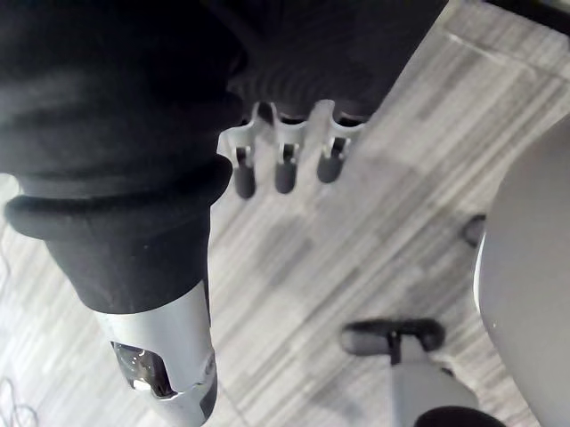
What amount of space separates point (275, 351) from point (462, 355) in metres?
0.40

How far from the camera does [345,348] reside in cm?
59.6

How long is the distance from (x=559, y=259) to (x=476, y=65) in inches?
22.33

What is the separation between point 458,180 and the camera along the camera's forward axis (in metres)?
0.54

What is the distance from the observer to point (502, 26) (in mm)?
523

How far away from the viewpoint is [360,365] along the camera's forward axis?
58.2 cm

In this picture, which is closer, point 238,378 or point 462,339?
point 462,339

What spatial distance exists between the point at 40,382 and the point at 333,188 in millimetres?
1562

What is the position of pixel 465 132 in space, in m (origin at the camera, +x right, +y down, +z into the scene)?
(0.380, -0.179, 0.536)

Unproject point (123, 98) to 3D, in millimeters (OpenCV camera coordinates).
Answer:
(-23, -18, 40)

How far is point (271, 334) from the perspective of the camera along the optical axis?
67.4 cm

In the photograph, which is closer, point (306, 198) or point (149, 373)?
point (149, 373)

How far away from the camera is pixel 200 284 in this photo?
0.217 ft

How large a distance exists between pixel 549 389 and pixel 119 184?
0.786 ft

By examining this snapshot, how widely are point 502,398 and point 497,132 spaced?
0.50 m

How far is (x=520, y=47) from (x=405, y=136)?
0.26 m

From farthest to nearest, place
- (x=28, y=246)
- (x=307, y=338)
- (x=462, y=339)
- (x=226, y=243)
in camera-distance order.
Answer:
(x=28, y=246) > (x=226, y=243) > (x=307, y=338) > (x=462, y=339)

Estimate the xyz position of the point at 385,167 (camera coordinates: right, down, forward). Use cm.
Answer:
(24.2, -12.1, 59.5)

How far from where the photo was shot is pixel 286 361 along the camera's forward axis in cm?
65.2

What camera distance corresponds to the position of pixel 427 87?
57.2 cm

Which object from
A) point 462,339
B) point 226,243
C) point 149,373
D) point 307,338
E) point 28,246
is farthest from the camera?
point 28,246

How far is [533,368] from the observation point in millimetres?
162

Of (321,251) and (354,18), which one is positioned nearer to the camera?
(354,18)
